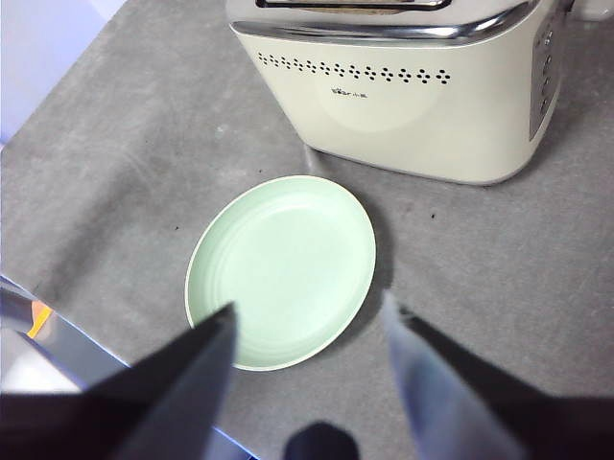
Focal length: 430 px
**Suppose the toaster stays put and the gripper edges left from the camera's view. Does the gap between them shrink?**
no

**Of left or right, which half of the picture lacks the toaster?**
left

